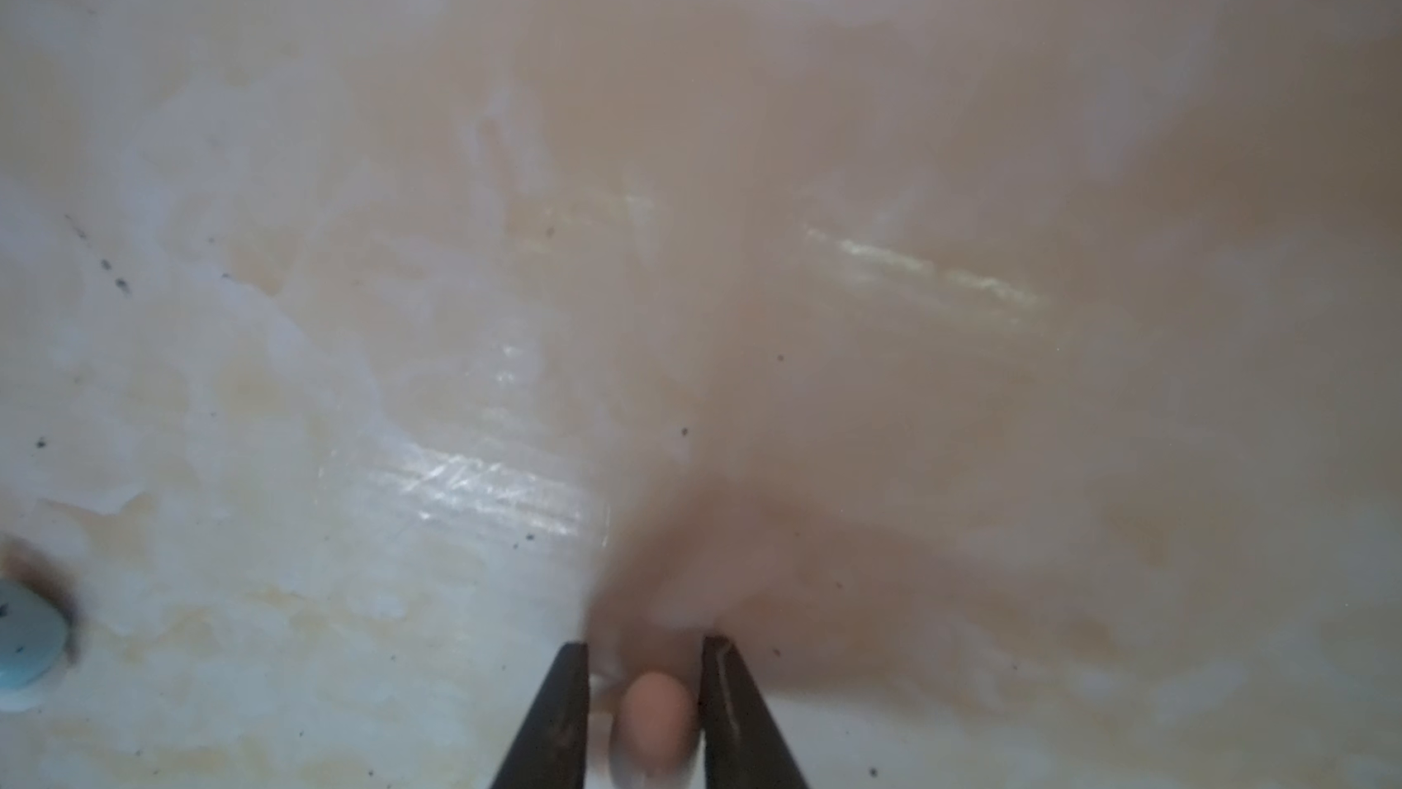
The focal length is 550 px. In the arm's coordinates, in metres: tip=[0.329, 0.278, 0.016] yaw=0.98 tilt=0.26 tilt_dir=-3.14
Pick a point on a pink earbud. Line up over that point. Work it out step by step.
Pink earbud: at (651, 727)
Spot straight below the gripper: (642, 676)
Gap right in the picture ≈ 0.003 m
Gap up in the picture ≈ -0.003 m
Picture right, in the arm's axes = (cos(yaw), sin(yaw)) = (cos(0.98), sin(0.98)) = (0.557, 0.830)
Picture up, in the arm's axes = (-sin(yaw), cos(yaw)) = (-0.830, 0.557)
Move = gap right × picture right + gap up × picture up = 0.003 × (0.557, 0.830) + (-0.003) × (-0.830, 0.557) = (0.004, 0.001) m
Target = tip + move = (0.329, 0.278) + (0.004, 0.001) = (0.333, 0.279) m
Distance to move = √(0.004² + 0.001²) = 0.004 m
Lined up before the move (within 0.02 m)? 0.004 < 0.02, so yes
